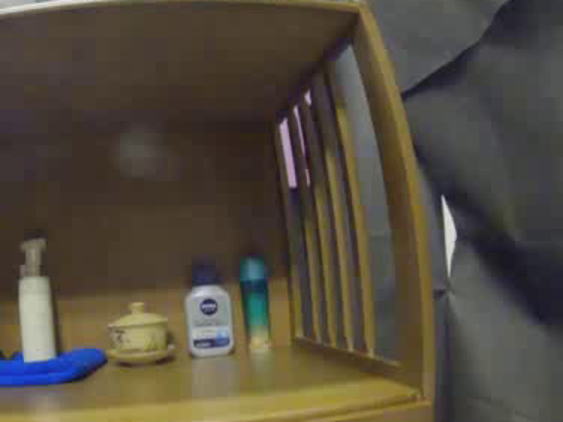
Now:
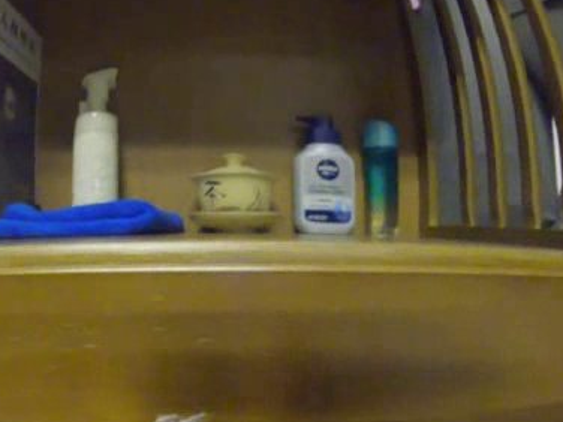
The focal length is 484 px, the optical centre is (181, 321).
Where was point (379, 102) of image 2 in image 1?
[253, 235]
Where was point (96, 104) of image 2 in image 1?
[32, 268]
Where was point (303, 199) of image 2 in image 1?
[191, 332]
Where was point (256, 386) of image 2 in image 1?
out of view
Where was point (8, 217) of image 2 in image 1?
out of view
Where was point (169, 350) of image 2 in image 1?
out of view
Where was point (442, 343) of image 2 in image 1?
out of view
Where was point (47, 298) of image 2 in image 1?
out of view
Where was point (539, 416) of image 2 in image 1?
out of view
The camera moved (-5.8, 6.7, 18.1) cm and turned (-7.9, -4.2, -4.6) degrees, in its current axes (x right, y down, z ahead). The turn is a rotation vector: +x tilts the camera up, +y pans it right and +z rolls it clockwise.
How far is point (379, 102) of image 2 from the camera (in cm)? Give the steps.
Match in image 1: (253, 235)
Lens distortion: too large to triangulate
Estimated depth ≈ 45.6 cm
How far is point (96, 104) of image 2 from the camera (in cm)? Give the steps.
Match in image 1: (32, 268)
Lens distortion: too large to triangulate
Estimated depth ≈ 43.5 cm
